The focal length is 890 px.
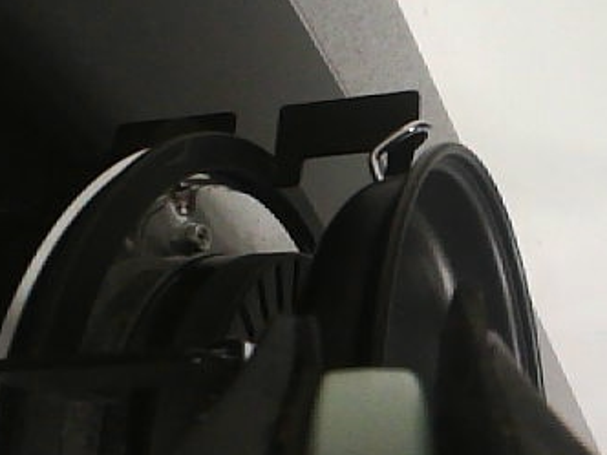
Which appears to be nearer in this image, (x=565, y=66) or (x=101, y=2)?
(x=101, y=2)

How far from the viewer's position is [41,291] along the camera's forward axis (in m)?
0.20

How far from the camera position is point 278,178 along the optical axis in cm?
28.0

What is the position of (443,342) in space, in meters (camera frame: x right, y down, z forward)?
(0.019, 0.016, 0.121)

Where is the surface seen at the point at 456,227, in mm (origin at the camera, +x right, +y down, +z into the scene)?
(47, 0, 271)

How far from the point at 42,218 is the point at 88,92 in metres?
0.04

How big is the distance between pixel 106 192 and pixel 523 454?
152mm

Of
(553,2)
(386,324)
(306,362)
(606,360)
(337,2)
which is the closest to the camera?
(306,362)

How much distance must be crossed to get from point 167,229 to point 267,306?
0.108ft

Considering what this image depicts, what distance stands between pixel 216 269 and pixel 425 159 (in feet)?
0.20

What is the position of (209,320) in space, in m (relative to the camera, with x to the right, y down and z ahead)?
(-0.022, 0.022, 0.219)

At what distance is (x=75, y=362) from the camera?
17.3cm

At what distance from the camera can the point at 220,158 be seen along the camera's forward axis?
25.7 cm

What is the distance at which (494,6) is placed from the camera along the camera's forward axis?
46.1cm

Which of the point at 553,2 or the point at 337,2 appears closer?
the point at 337,2

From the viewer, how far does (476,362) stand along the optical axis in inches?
4.17

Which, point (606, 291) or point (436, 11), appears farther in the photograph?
point (606, 291)

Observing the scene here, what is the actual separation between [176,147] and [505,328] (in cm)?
12.3

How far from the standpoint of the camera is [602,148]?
1.775 feet

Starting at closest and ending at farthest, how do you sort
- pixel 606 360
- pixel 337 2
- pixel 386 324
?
1. pixel 386 324
2. pixel 337 2
3. pixel 606 360

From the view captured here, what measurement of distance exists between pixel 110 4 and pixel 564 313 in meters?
0.56

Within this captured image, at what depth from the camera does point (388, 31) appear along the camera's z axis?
0.46 m

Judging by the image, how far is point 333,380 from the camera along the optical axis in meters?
0.10
